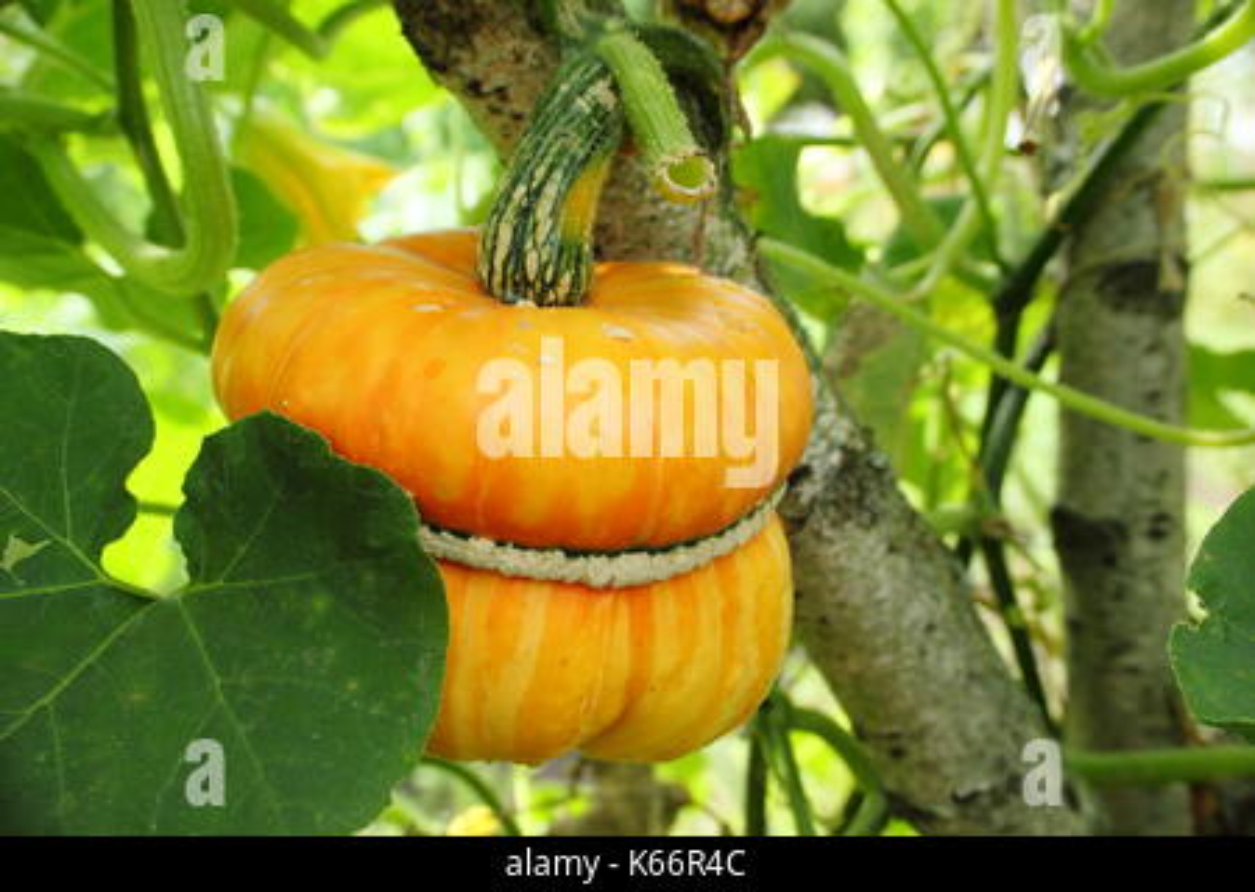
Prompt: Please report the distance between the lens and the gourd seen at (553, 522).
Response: 559 mm.

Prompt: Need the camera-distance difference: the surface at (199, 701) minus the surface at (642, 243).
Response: -142 mm.

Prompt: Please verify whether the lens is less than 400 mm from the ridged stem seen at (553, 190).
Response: No.

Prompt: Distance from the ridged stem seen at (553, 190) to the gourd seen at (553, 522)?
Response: 94 mm.

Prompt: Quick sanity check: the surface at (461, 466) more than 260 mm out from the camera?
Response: Yes.

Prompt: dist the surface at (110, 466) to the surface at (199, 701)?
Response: 78 mm.

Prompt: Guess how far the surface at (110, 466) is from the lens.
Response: 589 mm.

